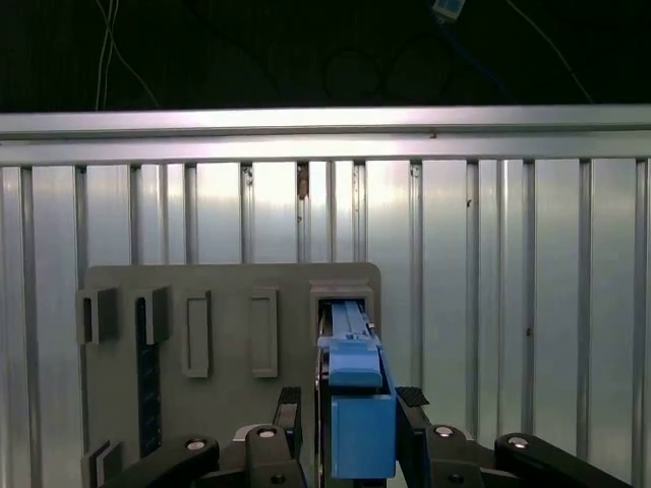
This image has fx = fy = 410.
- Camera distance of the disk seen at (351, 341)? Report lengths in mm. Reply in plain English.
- The disk seen at (351, 341) lies at roughly 151 mm from the camera.
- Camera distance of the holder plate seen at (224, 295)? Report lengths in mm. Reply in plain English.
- The holder plate seen at (224, 295) lies at roughly 280 mm from the camera.
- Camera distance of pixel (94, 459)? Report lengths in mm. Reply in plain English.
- Pixel (94, 459) lies at roughly 266 mm from the camera.
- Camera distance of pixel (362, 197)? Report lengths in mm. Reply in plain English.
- Pixel (362, 197) lies at roughly 291 mm from the camera.
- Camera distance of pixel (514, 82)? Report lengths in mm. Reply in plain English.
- Pixel (514, 82) lies at roughly 1048 mm from the camera.
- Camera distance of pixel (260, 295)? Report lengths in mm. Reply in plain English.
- Pixel (260, 295) lies at roughly 272 mm from the camera.
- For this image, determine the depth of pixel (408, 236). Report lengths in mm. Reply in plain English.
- The distance from the camera to pixel (408, 236) is 288 mm.
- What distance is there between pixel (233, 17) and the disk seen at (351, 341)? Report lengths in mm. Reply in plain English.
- The vector from pixel (233, 17) to the disk seen at (351, 341) has a length of 1158 mm.
